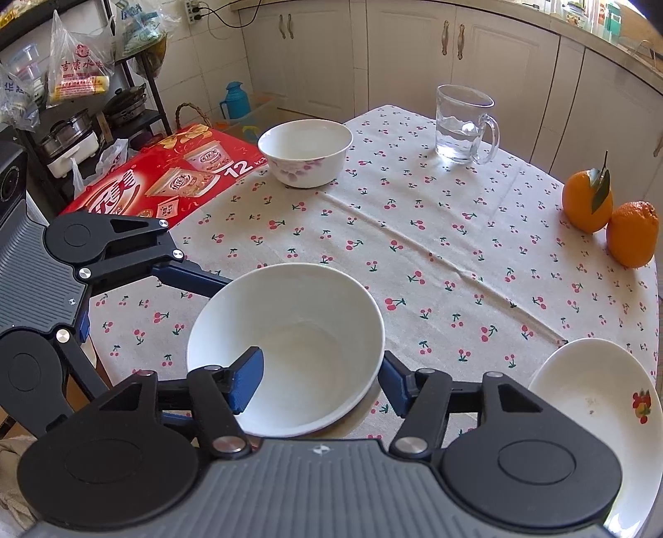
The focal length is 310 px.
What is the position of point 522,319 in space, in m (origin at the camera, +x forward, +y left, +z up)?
(0.237, -0.182, -0.032)

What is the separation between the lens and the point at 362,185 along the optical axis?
35.6 cm

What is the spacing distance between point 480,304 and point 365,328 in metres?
0.156

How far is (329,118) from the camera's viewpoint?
4.740ft

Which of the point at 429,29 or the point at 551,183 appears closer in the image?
the point at 551,183

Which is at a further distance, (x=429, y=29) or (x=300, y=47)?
(x=300, y=47)

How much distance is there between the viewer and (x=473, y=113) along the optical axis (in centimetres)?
31.0

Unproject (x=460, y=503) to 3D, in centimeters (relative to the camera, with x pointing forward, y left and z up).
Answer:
(4.0, -2.4, -3.8)

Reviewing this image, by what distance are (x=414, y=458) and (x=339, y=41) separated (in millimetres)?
1489

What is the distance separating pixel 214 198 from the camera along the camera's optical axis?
1.201ft

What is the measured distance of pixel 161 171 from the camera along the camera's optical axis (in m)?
0.480

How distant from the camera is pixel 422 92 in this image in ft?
3.304

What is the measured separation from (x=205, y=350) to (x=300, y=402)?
0.187ft

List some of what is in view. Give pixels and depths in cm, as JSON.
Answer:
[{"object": "red carton", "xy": [162, 182], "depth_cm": 45.7}]

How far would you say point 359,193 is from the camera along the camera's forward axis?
0.347 m

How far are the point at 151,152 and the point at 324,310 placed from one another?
584 mm

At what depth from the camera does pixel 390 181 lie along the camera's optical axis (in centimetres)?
35.7

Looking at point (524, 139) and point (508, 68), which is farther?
point (524, 139)
